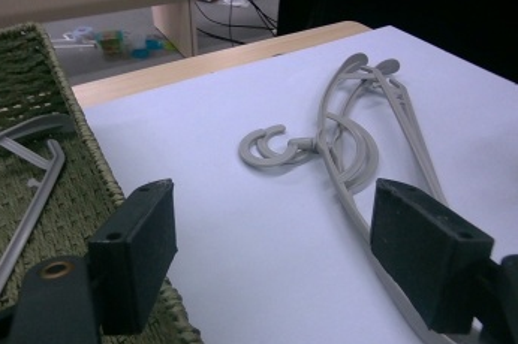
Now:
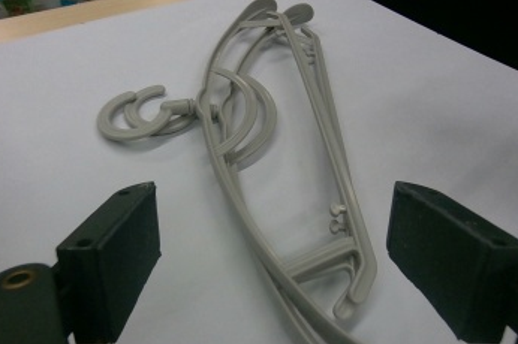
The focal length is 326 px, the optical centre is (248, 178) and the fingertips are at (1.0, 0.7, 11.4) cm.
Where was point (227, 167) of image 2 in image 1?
[347, 191]
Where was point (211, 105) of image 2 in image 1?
[327, 142]
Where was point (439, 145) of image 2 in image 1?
out of view
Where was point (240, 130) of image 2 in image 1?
[354, 163]
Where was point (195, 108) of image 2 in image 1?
[316, 144]
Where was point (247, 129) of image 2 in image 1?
[357, 162]
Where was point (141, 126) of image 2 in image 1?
[273, 157]
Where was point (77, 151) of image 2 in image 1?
[227, 174]
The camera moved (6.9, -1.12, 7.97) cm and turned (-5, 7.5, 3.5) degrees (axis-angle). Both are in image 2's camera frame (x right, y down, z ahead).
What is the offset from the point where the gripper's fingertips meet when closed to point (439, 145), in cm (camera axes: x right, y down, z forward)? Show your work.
Same point in image 1: out of view, so can't triangulate
Depth ≈ 31.0 cm
Right of the camera = (x - centre x) × depth / focal length = (439 - 248) × 31.0 / 326 = 18.2 cm
Down from the camera = (y - centre y) × depth / focal length = (145 - 178) × 31.0 / 326 = -3.1 cm
Offset = (right, down, depth) - fingertips = (18.2, -3.1, 31.0) - (1.0, 0.7, 11.4) = (17.2, -3.8, 19.6) cm
If I closed now, would that point be between the fingertips? no
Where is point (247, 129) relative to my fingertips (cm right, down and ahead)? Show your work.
Same point in image 1: (357, 162)
Lens distortion: small
Without the rotation = (357, 162) rotated by (5, -7.5, -3.5) degrees = (310, 129)
Parallax in x = 310 - 247 = 63 px
Pixels from centre = 310 - 248 = 62 px
Depth = (focal length × move right - pixels from centre × move ahead) / parallax = (326 × 6.9 - 62 × 7.97) / 63 = (2249.4 - 494.14) / 63 = 1755.26 / 63 = 27.9 cm
Right of the camera = (x - centre x) × depth / focal length = (247 - 248) × 27.9 / 326 = -0.1 cm
Down from the camera = (y - centre y) × depth / focal length = (129 - 178) × 27.9 / 326 = -4.2 cm
Offset = (right, down, depth) - fingertips = (-0.1, -4.2, 27.9) - (1.0, 0.7, 11.4) = (-1.1, -4.9, 16.5) cm
If I closed now, would that point be between the fingertips? no
